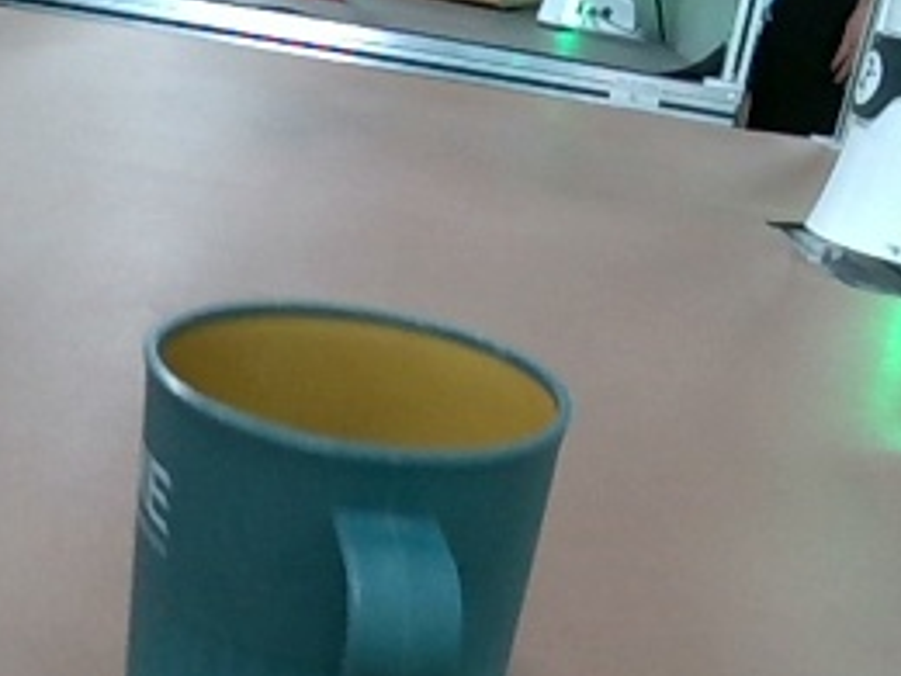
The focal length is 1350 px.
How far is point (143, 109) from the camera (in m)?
1.045
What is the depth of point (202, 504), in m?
0.231
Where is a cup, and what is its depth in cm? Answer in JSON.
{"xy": [351, 466], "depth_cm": 21.7}
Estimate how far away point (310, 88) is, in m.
1.294
